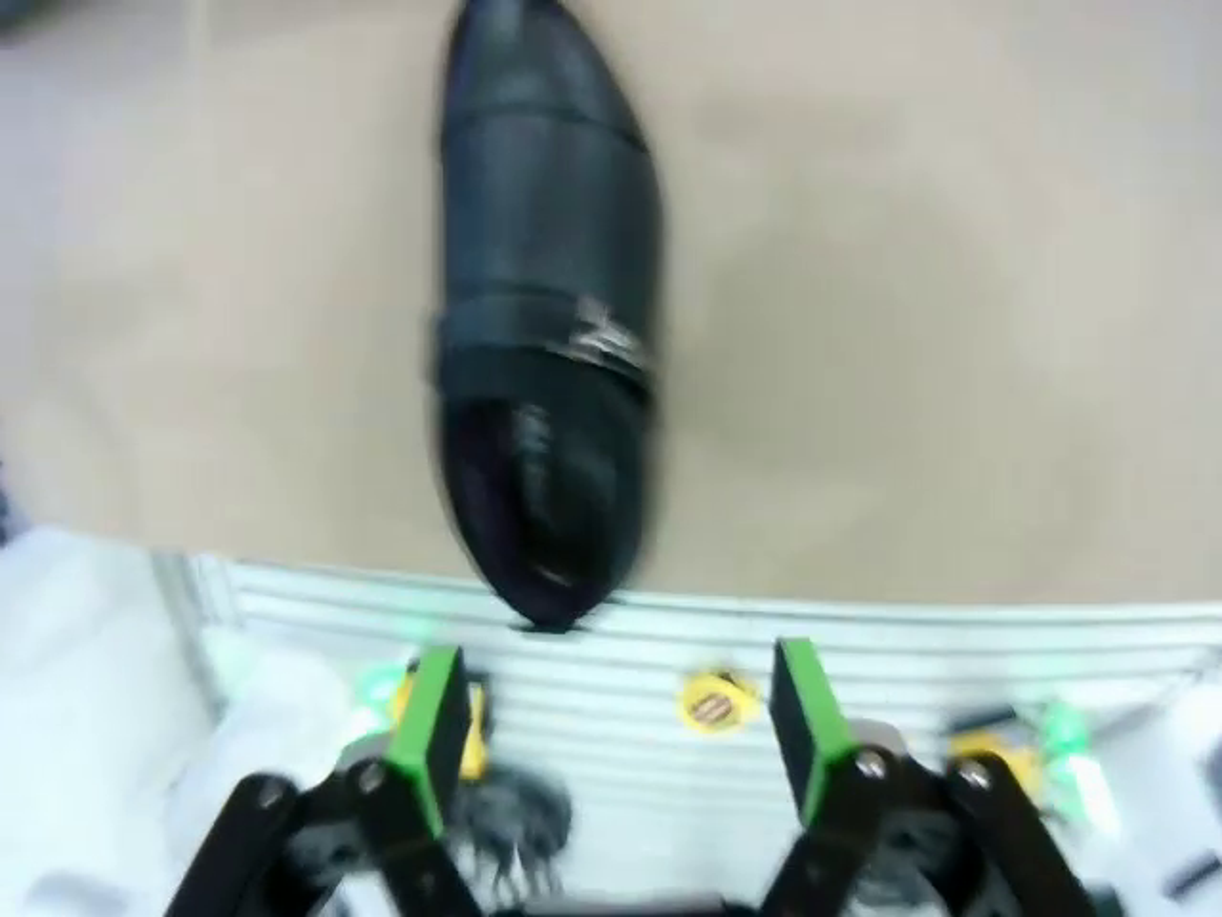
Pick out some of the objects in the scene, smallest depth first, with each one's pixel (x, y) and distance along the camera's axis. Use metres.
1. black leather shoe: [547, 358]; 0.233 m
2. yellow round object: [713, 702]; 0.543 m

